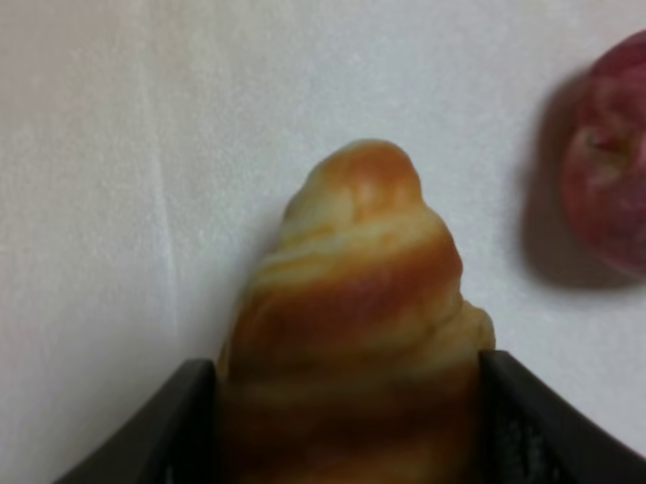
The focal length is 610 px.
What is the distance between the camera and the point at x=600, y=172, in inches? roughly 6.3 inches
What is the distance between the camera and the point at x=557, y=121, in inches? roughly 7.5 inches
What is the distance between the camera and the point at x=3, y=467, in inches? roughly 7.8 inches
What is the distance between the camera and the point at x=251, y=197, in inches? roughly 7.4 inches
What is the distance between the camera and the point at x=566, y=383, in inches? roughly 8.3 inches
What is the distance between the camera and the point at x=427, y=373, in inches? roughly 4.0 inches
